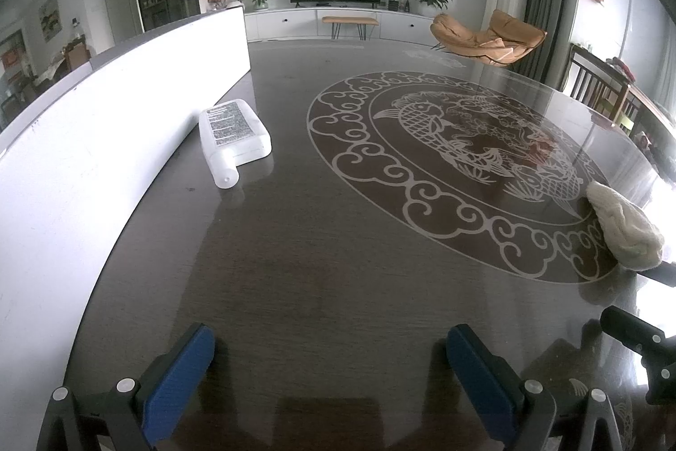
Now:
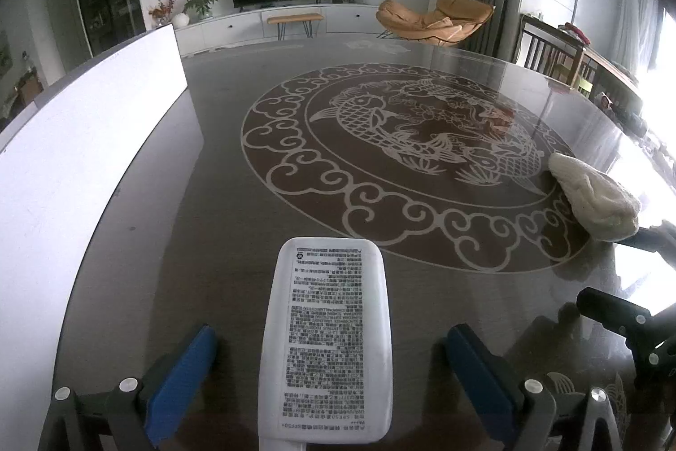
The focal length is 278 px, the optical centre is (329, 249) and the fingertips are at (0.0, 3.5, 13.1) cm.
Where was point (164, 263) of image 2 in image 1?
[224, 224]
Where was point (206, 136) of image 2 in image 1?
[271, 118]
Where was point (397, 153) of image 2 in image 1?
[453, 159]
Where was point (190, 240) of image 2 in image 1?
[253, 209]
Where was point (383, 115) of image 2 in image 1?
[441, 123]
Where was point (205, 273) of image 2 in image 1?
[266, 241]
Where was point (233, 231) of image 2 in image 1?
[298, 207]
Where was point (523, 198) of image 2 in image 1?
[562, 217]
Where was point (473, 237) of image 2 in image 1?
[516, 244]
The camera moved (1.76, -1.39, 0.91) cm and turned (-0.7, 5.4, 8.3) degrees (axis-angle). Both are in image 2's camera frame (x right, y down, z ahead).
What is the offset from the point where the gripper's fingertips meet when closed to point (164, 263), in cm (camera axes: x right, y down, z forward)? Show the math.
In image 1: (224, 224)
Lens distortion: too large to triangulate
Depth by eye ≈ 14.2 cm
Right of the camera ≈ -9.6 cm
Down from the camera ≈ 0.8 cm
From the fingertips = (right, down, depth) − fingertips = (-9.6, 0.8, 14.2) − (0.0, 3.5, 13.1) = (-9.6, -2.7, 1.1) cm
Between the fingers? no
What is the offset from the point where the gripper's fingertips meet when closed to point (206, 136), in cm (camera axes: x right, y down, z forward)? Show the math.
In image 1: (271, 118)
Lens distortion: too large to triangulate
Depth by eye ≈ 21.7 cm
Right of the camera ≈ -11.0 cm
Down from the camera ≈ -10.1 cm
From the fingertips = (right, down, depth) − fingertips = (-11.0, -10.1, 21.7) − (0.0, 3.5, 13.1) = (-11.0, -13.6, 8.6) cm
Between the fingers? no
